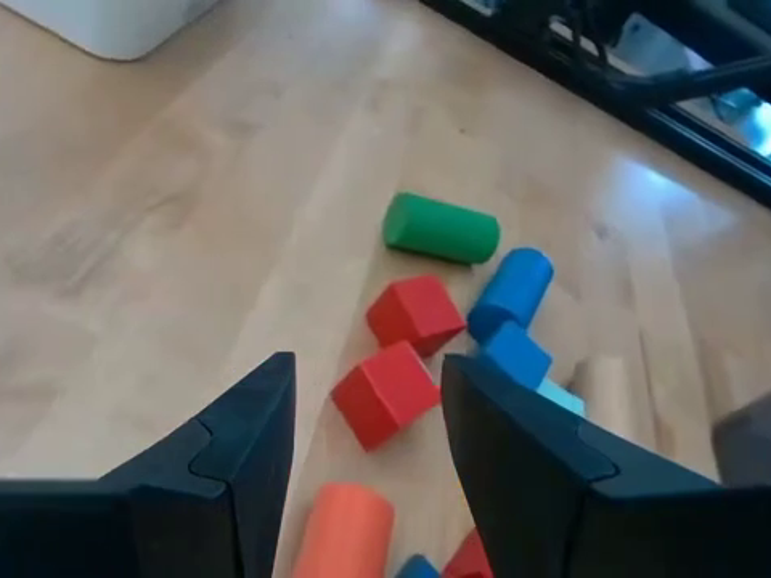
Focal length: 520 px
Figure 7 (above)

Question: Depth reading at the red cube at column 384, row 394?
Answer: The scene depth at the red cube at column 384, row 394 is 20 centimetres.

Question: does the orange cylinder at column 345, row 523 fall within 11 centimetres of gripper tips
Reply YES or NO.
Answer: YES

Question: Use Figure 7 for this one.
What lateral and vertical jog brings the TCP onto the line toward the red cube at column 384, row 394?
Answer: For the TCP to aim directly at the red cube at column 384, row 394, the required in-plane correction is 1 centimetre to the right and 5 centimetres down.

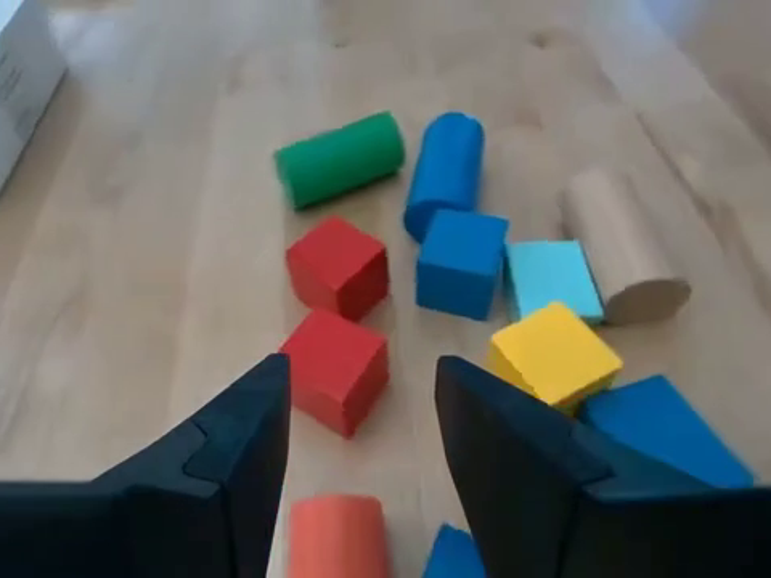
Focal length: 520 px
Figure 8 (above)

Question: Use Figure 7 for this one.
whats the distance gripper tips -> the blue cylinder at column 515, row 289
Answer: Measured at the fingertips, my distance to the blue cylinder at column 515, row 289 is 19 centimetres.

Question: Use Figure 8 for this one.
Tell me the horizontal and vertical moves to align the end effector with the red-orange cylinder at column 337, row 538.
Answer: The sideways and vertical offset from the gripper's axis to the red-orange cylinder at column 337, row 538 is 1 centimetre to the left and 6 centimetres down.

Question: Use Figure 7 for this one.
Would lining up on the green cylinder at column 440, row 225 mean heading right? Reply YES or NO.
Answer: YES

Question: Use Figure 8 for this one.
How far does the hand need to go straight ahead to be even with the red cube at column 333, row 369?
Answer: Depth-wise, along the approach, the red cube at column 333, row 369 lies in front of the fingers by 6 centimetres.

